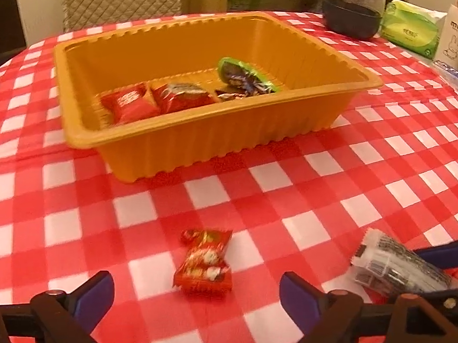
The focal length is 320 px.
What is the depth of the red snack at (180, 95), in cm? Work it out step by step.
True size ~ 4.6 cm
Opposite edges: (155, 101), (204, 90)
Apparent size = sqrt((204 - 155)**2 + (101 - 90)**2) = 50 px
Depth = focal length * true size / apparent size = 320 * 4.6 / 50 = 29.4 cm
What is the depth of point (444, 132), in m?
0.319
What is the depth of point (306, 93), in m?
0.223
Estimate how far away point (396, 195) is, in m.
0.244
